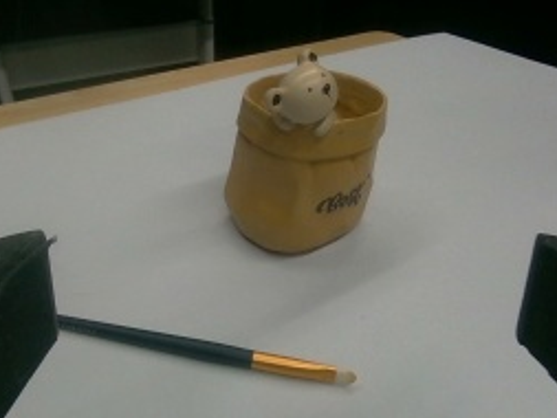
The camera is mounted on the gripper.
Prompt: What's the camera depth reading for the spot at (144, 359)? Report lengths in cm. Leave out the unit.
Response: 20.1

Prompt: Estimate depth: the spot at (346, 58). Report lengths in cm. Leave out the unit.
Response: 55.3

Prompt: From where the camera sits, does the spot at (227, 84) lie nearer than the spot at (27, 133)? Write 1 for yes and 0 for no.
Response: 0

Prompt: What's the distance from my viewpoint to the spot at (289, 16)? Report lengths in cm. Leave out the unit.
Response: 196.7

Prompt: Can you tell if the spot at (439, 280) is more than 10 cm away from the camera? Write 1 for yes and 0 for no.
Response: 1

